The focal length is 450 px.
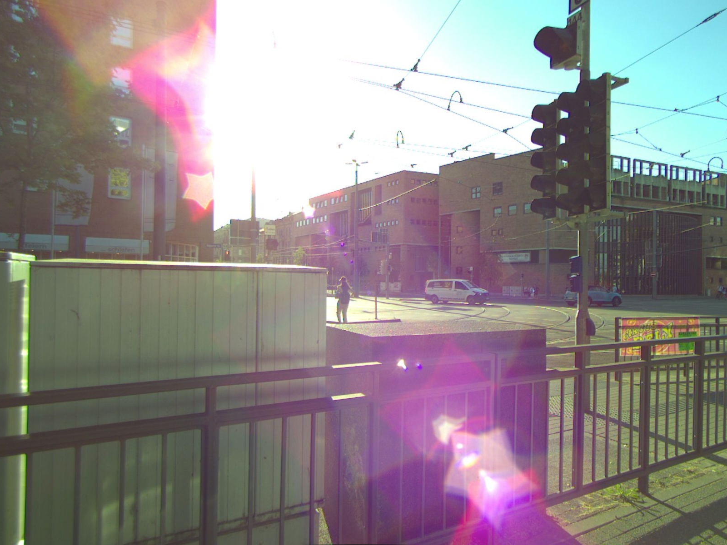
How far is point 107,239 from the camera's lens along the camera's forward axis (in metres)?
24.6

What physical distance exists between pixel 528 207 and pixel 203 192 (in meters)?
25.1

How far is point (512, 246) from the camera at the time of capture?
66.6 metres

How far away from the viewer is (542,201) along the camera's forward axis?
5.28m

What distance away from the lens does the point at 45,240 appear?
2311 centimetres

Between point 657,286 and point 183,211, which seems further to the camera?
point 657,286

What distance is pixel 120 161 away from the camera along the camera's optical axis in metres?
12.7

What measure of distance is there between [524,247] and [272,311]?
2077 inches

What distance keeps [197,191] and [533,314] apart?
20.2 metres

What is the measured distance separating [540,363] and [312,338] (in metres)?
5.61

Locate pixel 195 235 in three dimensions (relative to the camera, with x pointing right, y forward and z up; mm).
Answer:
(-10228, 27139, 2143)

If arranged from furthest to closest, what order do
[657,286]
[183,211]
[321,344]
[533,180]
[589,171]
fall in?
[657,286] → [183,211] → [321,344] → [533,180] → [589,171]

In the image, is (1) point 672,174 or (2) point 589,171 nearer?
(2) point 589,171

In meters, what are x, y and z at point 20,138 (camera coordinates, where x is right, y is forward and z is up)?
(-8.95, 11.65, 3.36)

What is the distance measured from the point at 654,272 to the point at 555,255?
1337 cm

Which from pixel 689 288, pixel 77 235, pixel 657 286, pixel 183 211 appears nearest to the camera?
pixel 77 235

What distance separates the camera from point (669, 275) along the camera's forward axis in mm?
66905

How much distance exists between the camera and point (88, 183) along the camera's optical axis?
804 inches

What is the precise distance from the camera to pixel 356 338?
1183 cm

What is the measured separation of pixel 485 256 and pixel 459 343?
54.5 metres

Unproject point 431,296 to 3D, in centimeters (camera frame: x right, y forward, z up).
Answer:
(545, 3603, -191)

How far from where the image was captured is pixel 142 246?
25.4 m

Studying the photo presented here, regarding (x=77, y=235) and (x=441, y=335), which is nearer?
(x=441, y=335)
